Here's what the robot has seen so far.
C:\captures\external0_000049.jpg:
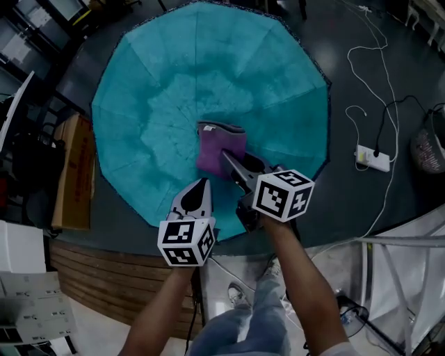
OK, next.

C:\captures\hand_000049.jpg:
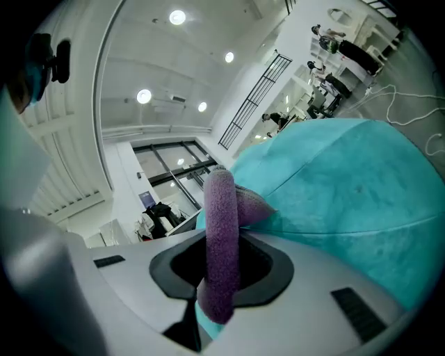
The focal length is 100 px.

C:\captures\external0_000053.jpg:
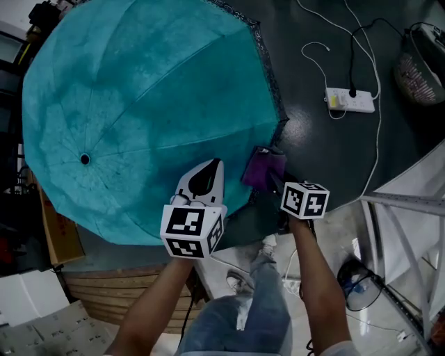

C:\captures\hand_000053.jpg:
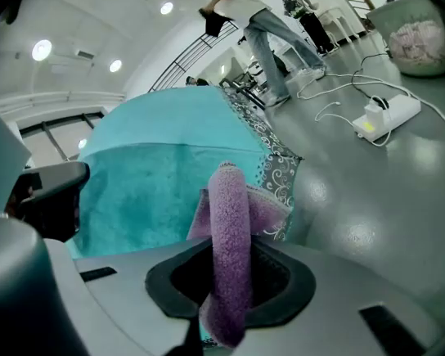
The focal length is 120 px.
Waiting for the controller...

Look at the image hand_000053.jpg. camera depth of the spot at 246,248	0.3 feet
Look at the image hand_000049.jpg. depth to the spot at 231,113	18.6 feet
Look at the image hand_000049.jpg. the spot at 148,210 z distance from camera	6.4 feet
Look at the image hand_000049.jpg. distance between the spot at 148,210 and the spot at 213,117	21.4 feet
